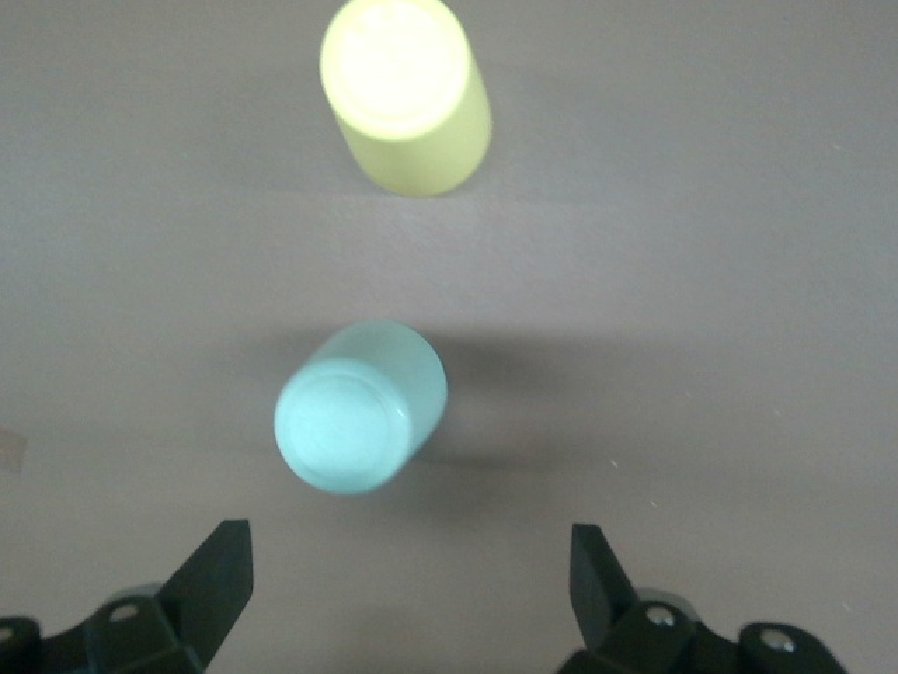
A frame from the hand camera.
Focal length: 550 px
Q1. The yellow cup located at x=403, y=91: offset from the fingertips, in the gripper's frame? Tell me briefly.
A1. It's 7 millimeters left, 146 millimeters up and 55 millimeters forward.

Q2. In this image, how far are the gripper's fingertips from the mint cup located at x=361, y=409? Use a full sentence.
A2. The straight-line distance between the gripper tips and the mint cup located at x=361, y=409 is 65 millimeters.

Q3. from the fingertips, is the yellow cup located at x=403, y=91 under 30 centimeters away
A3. Yes

